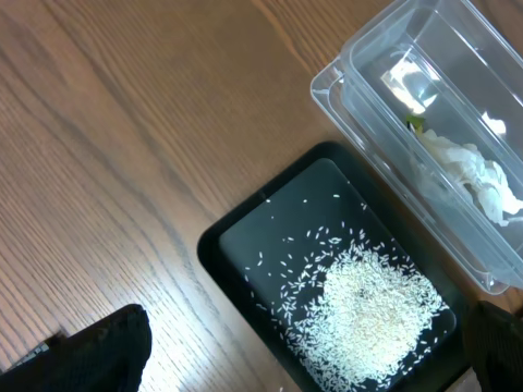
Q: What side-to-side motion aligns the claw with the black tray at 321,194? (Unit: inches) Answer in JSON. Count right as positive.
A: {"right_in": 0.8}
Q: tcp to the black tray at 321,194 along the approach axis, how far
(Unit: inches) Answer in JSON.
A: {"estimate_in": 11.4}
